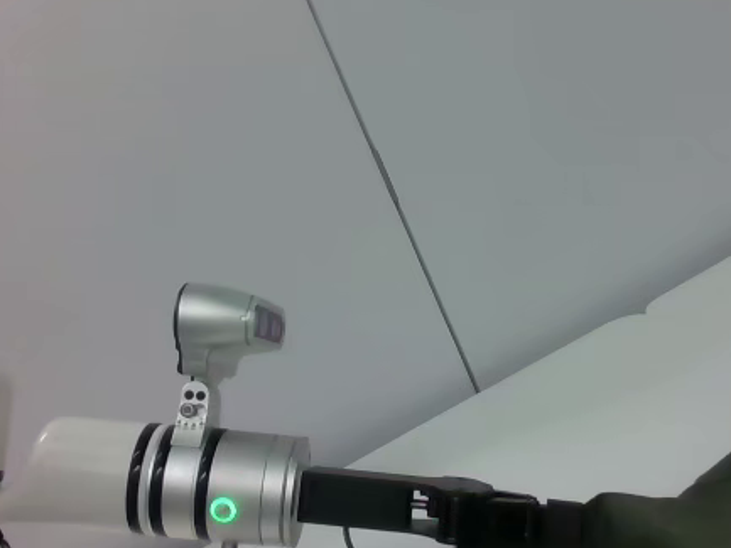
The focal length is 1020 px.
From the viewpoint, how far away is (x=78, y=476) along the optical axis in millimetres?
499

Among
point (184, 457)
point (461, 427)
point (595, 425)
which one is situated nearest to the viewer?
point (184, 457)

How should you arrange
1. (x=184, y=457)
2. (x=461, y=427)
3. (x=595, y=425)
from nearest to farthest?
(x=184, y=457)
(x=595, y=425)
(x=461, y=427)

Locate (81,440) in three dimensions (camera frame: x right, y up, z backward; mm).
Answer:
(-137, -81, -508)

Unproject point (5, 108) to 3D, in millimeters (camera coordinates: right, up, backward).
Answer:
(-267, 124, -780)

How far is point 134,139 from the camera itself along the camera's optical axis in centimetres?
80.9

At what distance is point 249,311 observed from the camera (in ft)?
1.730

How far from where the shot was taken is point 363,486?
1.664 feet

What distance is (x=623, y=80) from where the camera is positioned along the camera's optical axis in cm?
92.1

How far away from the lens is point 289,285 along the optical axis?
2.846ft

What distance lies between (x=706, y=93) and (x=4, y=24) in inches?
24.07

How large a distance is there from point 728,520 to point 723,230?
19.90 inches

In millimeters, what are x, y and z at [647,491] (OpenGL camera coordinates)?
(173, -133, -624)

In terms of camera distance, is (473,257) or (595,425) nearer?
(595,425)

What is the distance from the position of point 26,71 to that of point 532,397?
18.62 inches

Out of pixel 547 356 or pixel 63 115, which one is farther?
pixel 547 356

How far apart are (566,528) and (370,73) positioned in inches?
18.16

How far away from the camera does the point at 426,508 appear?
0.505 metres

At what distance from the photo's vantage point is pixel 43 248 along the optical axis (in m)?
0.807

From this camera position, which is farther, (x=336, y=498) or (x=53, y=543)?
(x=53, y=543)

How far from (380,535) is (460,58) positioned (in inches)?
15.87

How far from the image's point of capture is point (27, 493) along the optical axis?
0.504 m

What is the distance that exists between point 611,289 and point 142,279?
43.0cm
